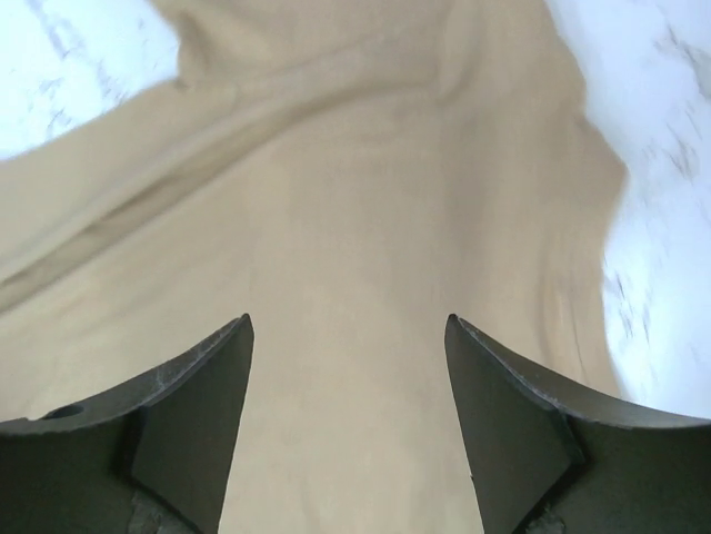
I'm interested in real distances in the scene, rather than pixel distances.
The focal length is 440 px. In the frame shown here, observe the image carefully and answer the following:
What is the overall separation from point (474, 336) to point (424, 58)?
0.725ft

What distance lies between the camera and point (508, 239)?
0.278 metres

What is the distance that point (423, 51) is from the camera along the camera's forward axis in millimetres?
279

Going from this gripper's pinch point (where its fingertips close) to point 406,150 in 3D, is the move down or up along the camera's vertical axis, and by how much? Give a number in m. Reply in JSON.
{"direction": "up", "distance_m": 0.099}

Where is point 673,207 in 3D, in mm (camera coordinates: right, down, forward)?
(188, -35, 252)

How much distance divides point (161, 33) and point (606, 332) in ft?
1.243

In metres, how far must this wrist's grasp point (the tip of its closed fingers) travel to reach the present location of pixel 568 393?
0.079

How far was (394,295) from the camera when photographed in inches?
11.88

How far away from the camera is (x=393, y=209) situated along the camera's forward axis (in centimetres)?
29.5

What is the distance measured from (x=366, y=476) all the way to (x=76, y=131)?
0.364m

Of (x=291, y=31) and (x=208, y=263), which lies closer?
(x=291, y=31)

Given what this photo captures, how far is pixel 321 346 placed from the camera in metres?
0.321

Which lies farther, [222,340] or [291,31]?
[291,31]

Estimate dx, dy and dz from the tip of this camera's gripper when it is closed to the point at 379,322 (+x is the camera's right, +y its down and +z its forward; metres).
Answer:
(0.020, 0.017, 0.158)

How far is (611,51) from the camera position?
251mm

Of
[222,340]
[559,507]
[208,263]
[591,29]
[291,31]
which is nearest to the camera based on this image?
[559,507]

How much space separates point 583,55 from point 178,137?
28.5 centimetres

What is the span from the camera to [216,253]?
336mm

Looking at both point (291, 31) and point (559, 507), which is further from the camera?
point (291, 31)

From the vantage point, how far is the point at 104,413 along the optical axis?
0.072 metres

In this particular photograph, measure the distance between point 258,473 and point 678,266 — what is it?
33.1cm

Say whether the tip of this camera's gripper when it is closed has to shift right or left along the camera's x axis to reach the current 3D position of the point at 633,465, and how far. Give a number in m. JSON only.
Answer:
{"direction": "right", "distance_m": 0.035}

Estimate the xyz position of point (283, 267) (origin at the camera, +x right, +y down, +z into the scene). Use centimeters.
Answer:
(-5.1, 0.0, 32.2)

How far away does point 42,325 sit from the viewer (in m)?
0.394

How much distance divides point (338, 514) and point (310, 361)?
12.3 cm

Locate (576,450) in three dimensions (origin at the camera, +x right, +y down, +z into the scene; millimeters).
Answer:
(33, 27, 64)

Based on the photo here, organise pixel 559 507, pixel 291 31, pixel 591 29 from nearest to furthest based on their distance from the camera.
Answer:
pixel 559 507 → pixel 591 29 → pixel 291 31
